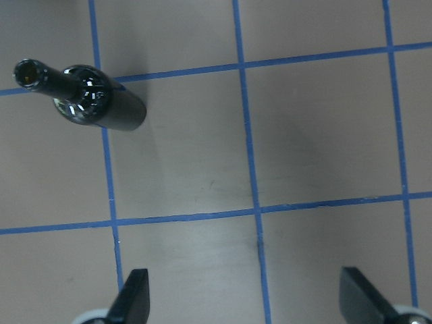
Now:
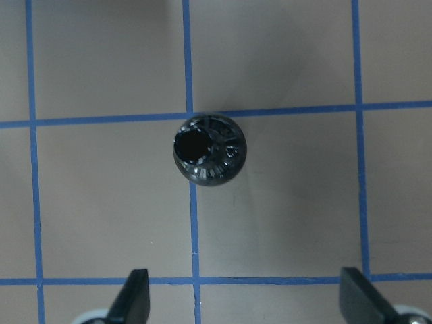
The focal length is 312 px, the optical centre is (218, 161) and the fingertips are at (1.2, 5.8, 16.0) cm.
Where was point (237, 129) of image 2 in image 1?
[107, 80]
